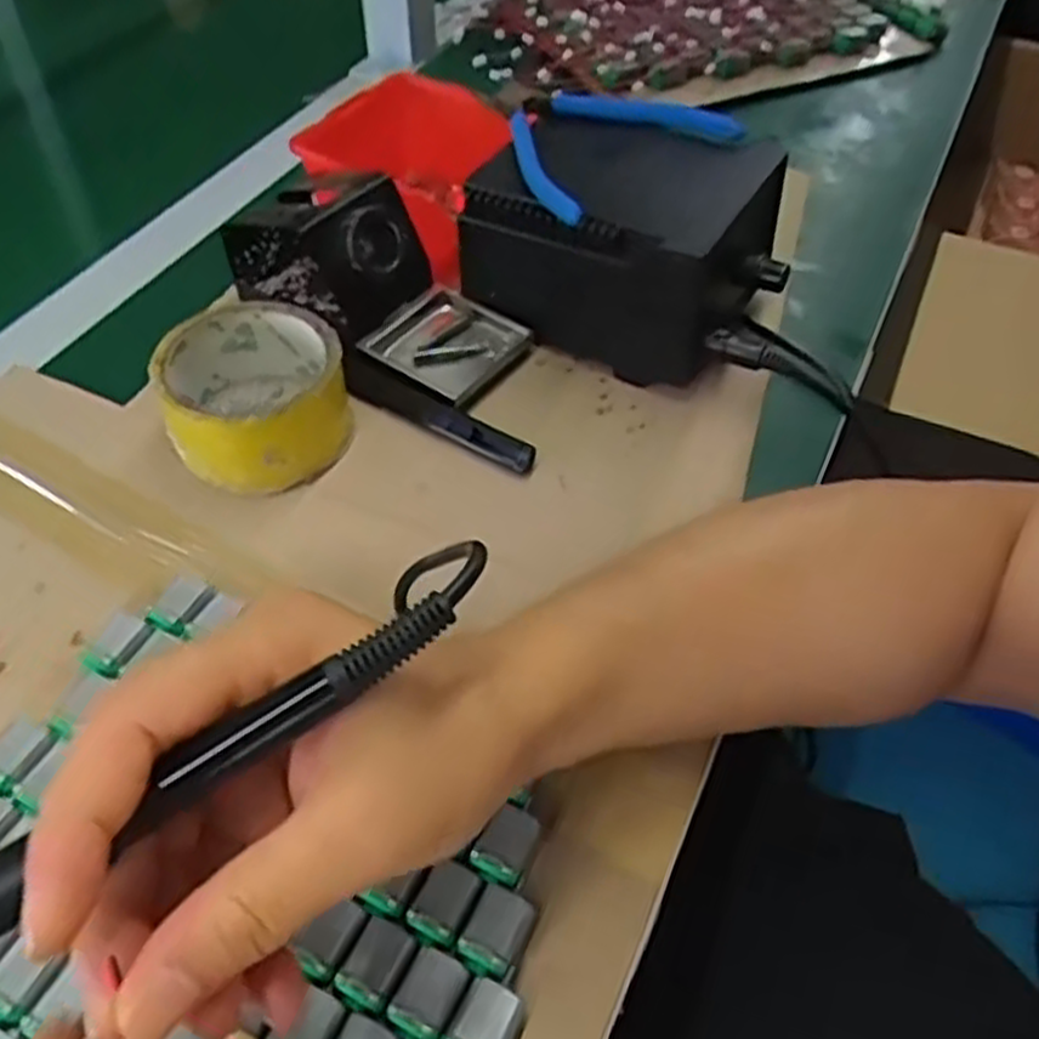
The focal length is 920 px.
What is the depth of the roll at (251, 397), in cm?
44.7
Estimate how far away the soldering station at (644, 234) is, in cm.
49.9
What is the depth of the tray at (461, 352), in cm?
49.7
